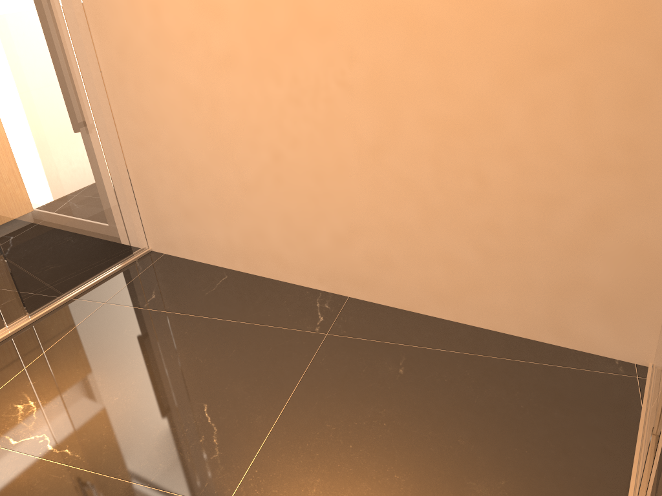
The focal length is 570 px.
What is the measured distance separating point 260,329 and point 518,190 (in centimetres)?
138

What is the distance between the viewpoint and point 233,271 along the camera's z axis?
11.1ft

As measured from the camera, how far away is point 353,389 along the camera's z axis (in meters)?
2.40

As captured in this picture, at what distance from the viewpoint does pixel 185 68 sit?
9.53ft

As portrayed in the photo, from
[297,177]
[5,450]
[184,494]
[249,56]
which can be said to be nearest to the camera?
[184,494]

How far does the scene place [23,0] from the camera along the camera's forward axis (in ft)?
9.15

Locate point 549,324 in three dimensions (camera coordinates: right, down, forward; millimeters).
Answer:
(952, 333, 2495)

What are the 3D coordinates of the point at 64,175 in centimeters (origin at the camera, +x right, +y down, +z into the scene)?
(-146, -40, 313)

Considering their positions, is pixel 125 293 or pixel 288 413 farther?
pixel 125 293

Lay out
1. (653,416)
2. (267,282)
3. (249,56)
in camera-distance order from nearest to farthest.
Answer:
(653,416), (249,56), (267,282)

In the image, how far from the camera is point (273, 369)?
256 cm

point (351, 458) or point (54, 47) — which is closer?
point (351, 458)

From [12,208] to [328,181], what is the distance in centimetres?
161

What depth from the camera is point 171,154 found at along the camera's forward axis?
3242 millimetres

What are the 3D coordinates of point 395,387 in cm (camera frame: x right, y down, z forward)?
(27, 58, 238)

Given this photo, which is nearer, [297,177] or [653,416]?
[653,416]

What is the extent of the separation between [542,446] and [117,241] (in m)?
2.64

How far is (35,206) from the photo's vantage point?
119 inches

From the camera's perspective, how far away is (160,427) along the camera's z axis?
2.30m

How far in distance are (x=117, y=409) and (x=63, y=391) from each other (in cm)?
33

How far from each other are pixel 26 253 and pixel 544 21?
2.68 meters

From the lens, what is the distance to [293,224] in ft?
9.85

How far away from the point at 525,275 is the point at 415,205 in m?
0.56
